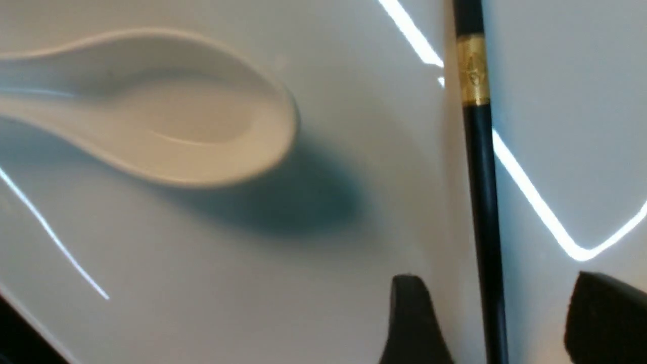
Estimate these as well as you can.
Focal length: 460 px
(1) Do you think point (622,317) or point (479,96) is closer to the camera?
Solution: point (622,317)
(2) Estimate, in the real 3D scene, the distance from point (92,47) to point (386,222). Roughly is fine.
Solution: roughly 107 mm
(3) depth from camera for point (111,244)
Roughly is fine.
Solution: roughly 152 mm
